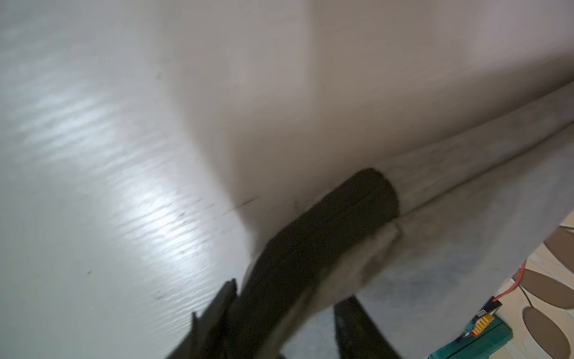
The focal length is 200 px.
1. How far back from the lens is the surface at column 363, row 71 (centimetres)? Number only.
8.6
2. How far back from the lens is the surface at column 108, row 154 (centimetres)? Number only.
7.2
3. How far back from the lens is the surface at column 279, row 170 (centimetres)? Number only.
9.8
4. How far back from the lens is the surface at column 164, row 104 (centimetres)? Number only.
7.0
